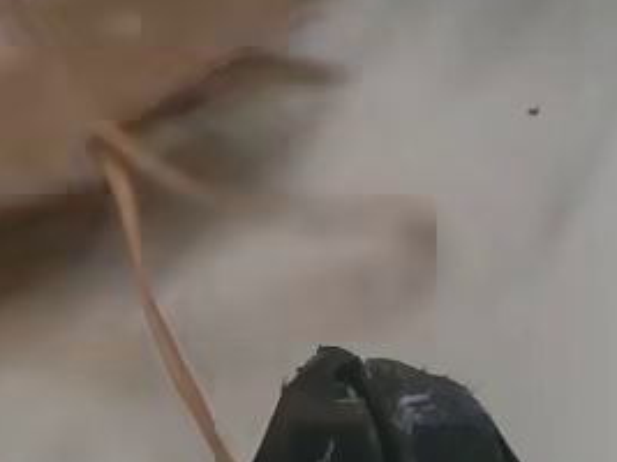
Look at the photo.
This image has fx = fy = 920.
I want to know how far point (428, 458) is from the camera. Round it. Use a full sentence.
Point (428, 458) sits 0.07 m from the camera.
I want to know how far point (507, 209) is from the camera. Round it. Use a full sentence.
Point (507, 209) sits 0.26 m from the camera.
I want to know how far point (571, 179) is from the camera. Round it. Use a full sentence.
Point (571, 179) sits 0.26 m from the camera.
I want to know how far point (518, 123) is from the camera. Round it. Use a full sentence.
Point (518, 123) sits 0.28 m from the camera.
